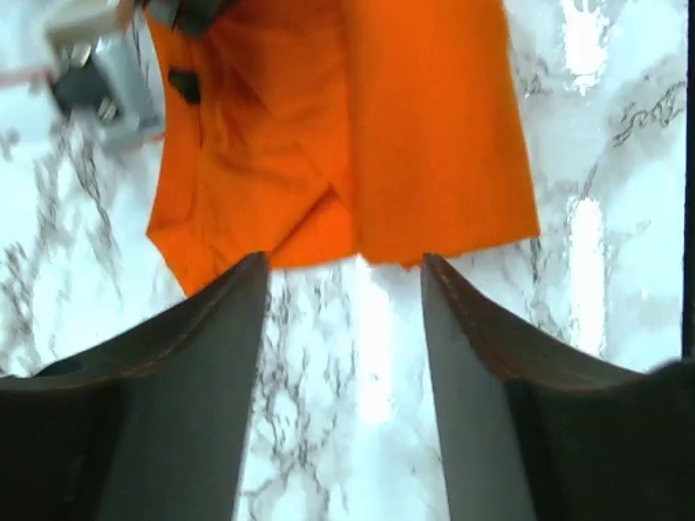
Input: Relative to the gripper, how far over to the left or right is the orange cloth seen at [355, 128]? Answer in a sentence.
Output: The sideways correction needed to align the end effector with the orange cloth seen at [355, 128] is 0.3 centimetres to the right.
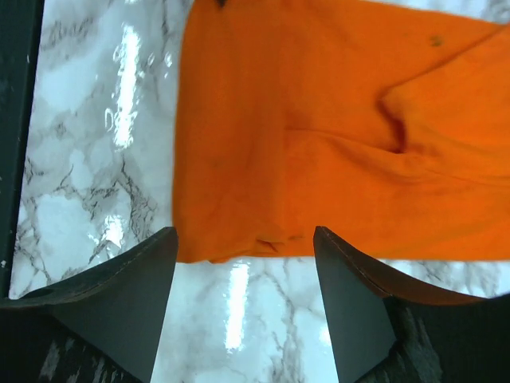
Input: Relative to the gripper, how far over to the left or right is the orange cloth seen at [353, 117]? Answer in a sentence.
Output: The sideways correction needed to align the end effector with the orange cloth seen at [353, 117] is 8.1 centimetres to the right.
